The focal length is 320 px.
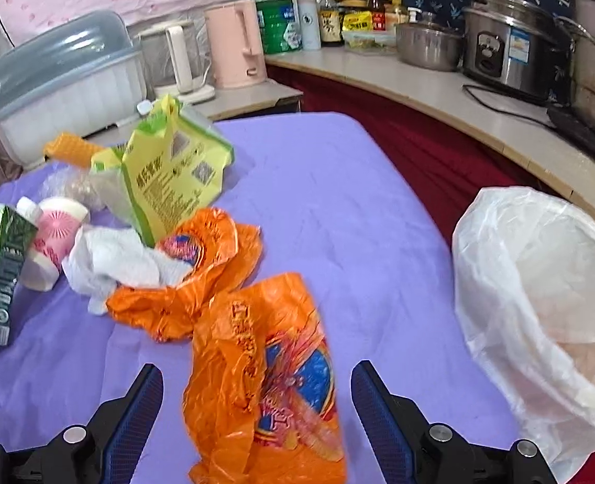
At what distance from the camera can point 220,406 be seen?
148 mm

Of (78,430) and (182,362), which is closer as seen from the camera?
(78,430)

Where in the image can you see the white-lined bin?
(554, 322)

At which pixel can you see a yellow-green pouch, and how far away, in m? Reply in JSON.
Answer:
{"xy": [165, 170], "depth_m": 0.293}

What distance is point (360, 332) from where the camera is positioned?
0.694 feet

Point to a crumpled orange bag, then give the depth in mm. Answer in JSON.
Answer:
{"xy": [270, 396], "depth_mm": 168}

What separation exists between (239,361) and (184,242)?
0.407 ft

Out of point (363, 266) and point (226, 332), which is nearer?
point (226, 332)

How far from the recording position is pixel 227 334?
0.573ft

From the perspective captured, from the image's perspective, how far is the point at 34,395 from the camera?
16.0cm

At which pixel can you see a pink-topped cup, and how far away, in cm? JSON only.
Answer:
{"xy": [51, 244], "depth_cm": 23.7}

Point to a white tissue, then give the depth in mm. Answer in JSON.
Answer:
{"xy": [113, 260], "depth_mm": 229}

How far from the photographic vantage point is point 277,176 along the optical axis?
1.180 feet

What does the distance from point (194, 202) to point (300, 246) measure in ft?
0.391

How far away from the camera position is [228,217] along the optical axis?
0.817ft

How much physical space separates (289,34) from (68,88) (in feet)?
2.049

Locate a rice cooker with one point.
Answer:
(506, 50)

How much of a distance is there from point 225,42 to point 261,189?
59.9cm

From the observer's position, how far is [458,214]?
583 mm

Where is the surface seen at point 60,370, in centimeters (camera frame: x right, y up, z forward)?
(-17.4, -9.0, 17.9)

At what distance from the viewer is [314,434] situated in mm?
153

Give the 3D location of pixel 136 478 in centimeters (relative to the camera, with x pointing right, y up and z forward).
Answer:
(-8.9, -13.3, 13.2)
